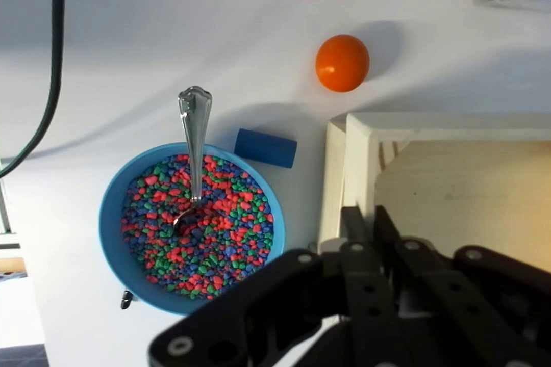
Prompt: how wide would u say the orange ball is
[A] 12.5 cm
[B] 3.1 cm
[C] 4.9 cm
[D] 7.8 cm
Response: [C]

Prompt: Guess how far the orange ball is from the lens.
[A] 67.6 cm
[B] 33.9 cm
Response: [B]

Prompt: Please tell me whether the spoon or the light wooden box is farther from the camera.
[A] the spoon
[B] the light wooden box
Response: [A]

